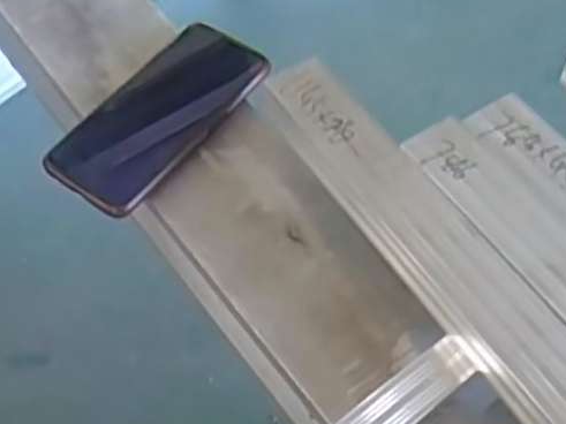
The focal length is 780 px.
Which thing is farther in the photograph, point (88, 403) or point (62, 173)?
point (88, 403)

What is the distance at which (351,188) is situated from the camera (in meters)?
0.444

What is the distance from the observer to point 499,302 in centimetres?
40.0

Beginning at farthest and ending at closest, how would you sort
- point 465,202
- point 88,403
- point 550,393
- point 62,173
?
point 88,403 > point 62,173 > point 465,202 > point 550,393

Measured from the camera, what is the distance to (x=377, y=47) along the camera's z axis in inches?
43.14

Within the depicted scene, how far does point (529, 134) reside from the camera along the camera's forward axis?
0.454 meters

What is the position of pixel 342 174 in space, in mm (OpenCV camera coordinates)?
(34, -21, 448)

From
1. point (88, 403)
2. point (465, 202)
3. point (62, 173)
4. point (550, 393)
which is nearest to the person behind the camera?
point (550, 393)

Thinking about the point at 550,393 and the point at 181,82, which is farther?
the point at 181,82

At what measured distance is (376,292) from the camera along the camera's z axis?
0.460 metres

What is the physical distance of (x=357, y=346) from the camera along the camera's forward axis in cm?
44.3

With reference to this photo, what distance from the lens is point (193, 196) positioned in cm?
50.0

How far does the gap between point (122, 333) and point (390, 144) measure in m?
0.521

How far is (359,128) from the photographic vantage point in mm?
460

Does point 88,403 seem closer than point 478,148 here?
No

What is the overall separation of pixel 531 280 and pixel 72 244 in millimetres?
649

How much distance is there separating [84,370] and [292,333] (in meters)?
0.480

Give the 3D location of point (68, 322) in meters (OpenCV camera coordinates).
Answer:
(-0.248, 0.127, 0.887)

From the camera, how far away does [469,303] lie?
0.402 meters

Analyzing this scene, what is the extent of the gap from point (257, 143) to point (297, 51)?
0.578 m

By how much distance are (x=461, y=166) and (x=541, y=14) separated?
2.616 feet

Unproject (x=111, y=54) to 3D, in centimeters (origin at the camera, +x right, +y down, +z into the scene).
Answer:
(-12.4, -11.3, 56.5)

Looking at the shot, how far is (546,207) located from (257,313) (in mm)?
172
